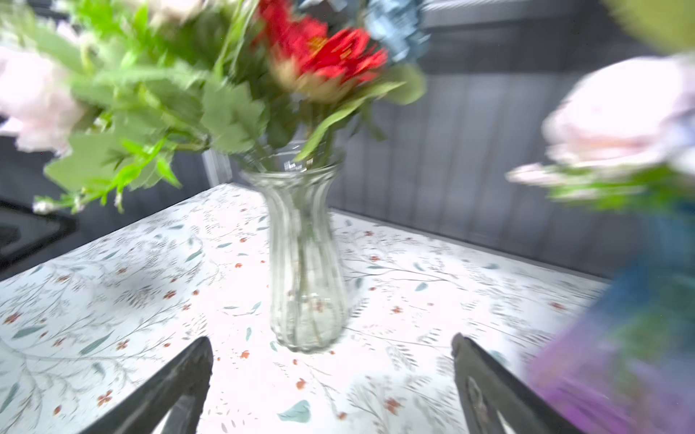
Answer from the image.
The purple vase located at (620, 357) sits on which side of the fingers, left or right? right
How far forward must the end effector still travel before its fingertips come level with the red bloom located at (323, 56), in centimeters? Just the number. 11.4
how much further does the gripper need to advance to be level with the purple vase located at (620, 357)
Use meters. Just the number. 0.046
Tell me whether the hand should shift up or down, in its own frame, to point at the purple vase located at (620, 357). down
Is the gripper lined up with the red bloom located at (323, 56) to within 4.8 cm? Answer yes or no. no
